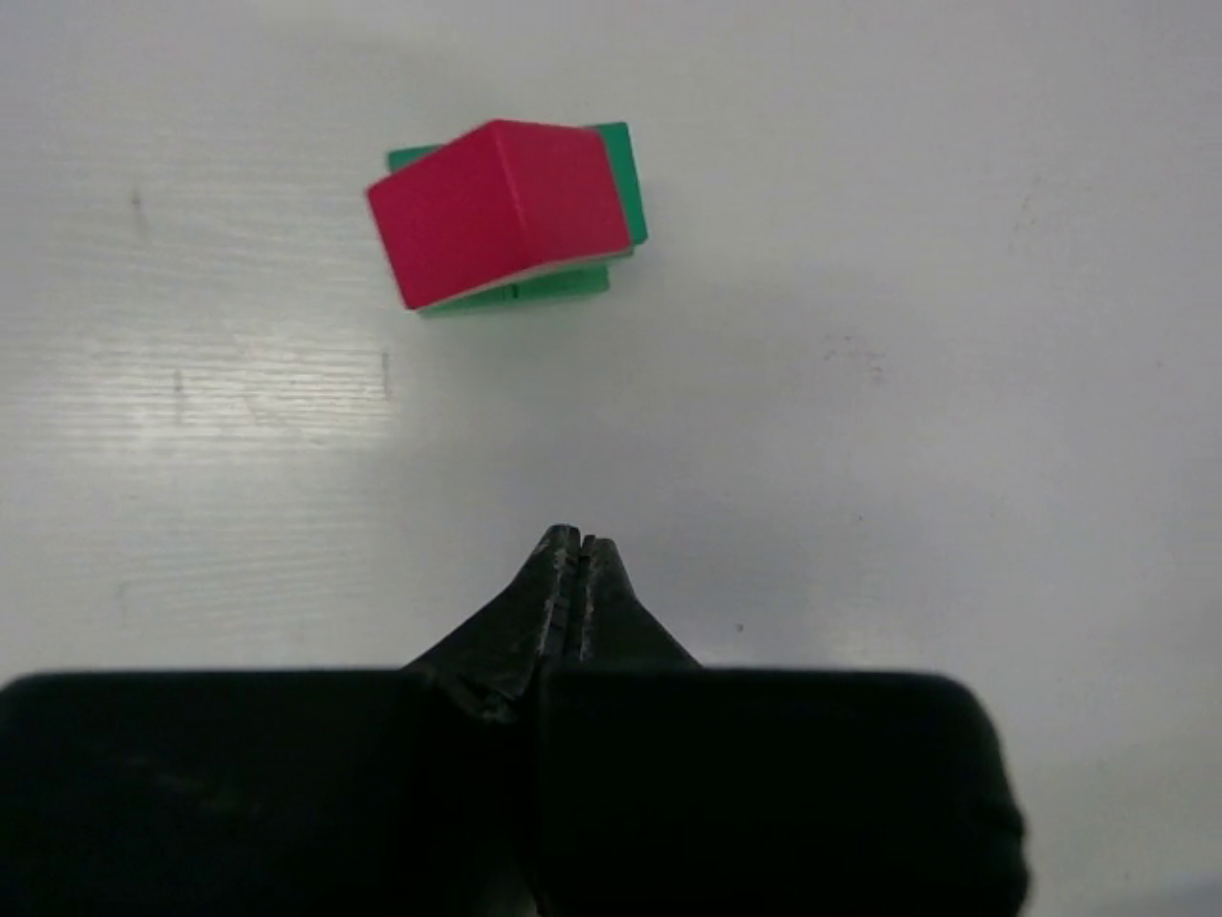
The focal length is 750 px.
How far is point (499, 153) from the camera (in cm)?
15.2
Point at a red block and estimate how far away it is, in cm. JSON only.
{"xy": [516, 201], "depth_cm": 15.4}
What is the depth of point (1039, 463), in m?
0.32
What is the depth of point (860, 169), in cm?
28.2
